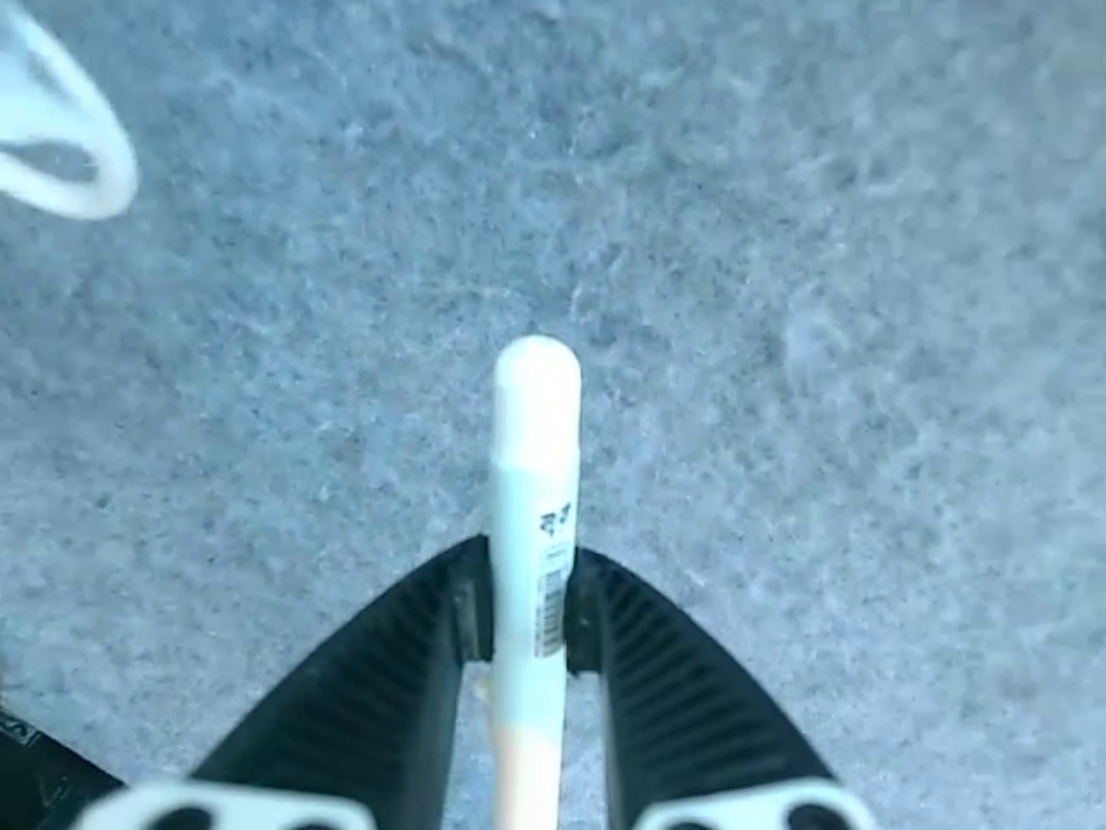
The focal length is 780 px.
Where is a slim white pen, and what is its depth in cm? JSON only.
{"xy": [536, 433], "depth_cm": 10.4}
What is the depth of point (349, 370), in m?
0.197
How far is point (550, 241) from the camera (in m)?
0.183
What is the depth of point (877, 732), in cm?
24.1
